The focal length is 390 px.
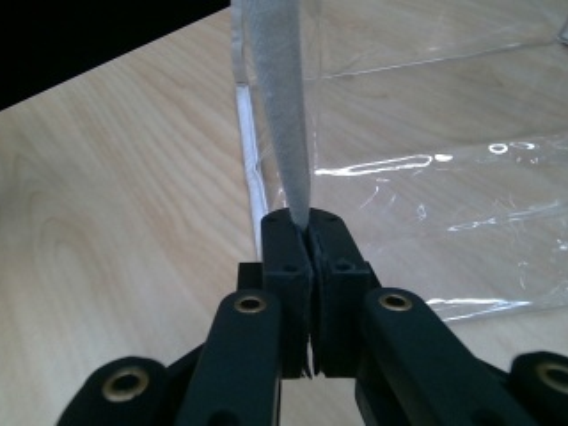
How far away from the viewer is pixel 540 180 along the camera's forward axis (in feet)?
0.701

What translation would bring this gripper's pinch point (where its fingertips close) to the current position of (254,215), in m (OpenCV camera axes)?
(-0.020, -0.005, 0.102)

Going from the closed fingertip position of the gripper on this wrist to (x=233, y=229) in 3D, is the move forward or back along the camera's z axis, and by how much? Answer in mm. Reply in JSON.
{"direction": "forward", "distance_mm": 97}

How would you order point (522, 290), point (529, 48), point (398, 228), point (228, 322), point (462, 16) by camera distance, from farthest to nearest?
point (462, 16) > point (529, 48) > point (398, 228) > point (522, 290) > point (228, 322)

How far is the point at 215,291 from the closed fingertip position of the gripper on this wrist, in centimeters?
8.9

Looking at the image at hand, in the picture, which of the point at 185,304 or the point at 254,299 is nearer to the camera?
the point at 254,299

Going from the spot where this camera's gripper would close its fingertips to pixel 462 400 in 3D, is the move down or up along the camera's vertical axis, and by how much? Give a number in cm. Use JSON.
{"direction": "down", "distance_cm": 1.7}

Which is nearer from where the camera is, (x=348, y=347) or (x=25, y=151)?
(x=348, y=347)

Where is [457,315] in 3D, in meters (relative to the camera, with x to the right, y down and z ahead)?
(0.075, 0.044, 0.171)

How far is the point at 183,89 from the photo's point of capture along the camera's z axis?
11.72 inches

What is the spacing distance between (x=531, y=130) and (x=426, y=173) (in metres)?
0.074

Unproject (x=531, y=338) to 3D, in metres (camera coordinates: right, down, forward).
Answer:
(0.102, 0.052, 0.162)

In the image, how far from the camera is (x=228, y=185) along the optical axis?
0.231 m

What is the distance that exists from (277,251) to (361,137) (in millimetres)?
176

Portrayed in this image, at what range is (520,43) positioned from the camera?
11.61 inches

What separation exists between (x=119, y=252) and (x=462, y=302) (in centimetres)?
17.3

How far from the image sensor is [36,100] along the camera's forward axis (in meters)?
0.306

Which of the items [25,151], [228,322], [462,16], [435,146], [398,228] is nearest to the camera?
[228,322]

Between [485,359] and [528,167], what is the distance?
117 millimetres

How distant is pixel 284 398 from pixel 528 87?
250mm

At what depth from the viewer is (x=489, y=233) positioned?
0.640 ft

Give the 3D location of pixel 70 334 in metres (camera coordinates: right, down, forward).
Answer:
(-0.102, 0.058, 0.178)

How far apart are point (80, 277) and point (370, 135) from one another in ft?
0.615

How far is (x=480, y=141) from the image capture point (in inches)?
9.26

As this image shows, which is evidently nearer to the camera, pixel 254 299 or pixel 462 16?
pixel 254 299

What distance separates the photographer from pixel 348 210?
21.1cm

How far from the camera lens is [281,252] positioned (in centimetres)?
8.6
